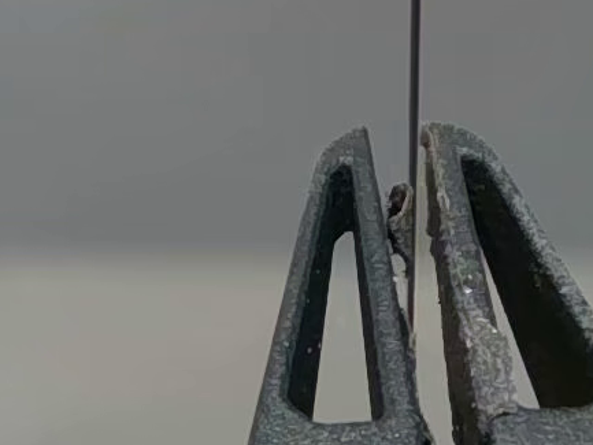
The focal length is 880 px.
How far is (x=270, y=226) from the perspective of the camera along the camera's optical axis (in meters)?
0.340

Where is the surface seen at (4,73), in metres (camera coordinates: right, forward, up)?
(-0.097, 0.297, 0.050)

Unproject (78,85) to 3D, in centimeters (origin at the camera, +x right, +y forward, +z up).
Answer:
(-7.3, 29.9, 4.6)

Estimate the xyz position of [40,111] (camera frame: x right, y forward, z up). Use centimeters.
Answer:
(-8.9, 30.8, 3.9)

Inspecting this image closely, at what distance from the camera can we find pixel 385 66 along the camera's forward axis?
28.7cm

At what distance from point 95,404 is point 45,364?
2.8 cm

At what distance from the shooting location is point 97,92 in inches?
11.86

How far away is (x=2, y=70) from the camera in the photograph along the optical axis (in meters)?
0.297

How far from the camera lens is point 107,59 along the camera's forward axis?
0.291 meters

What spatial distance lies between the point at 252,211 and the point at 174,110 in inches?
2.08

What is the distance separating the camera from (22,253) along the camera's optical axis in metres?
0.358

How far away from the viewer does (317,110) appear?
301 mm

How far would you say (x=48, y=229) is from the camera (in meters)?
0.348

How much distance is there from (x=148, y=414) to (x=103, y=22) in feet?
0.623

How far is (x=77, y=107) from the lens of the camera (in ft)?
1.003
